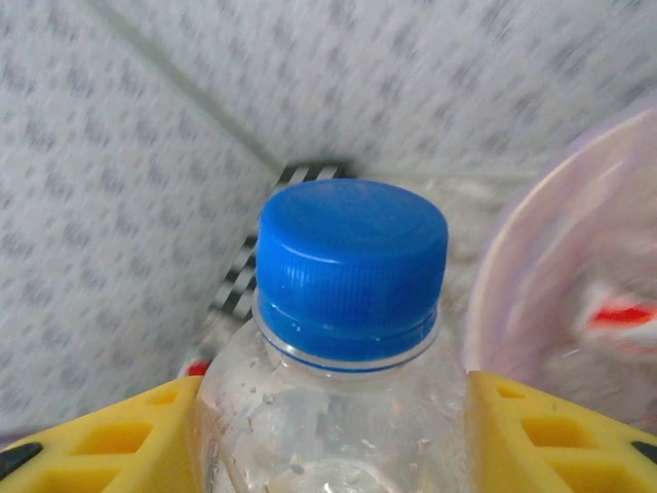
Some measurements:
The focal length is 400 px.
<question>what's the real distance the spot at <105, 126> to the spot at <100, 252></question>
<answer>230mm</answer>
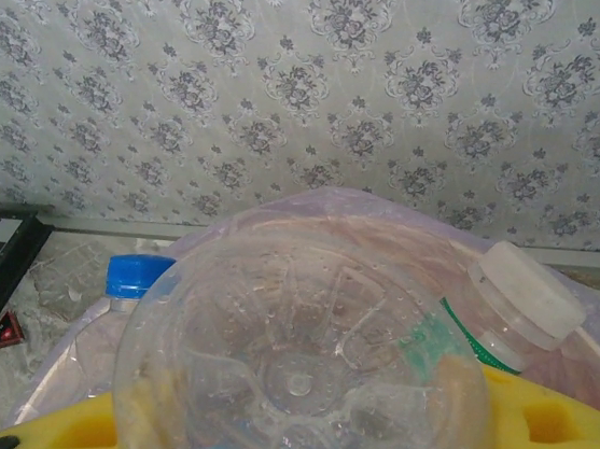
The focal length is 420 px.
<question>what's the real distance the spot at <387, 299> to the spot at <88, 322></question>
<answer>167mm</answer>
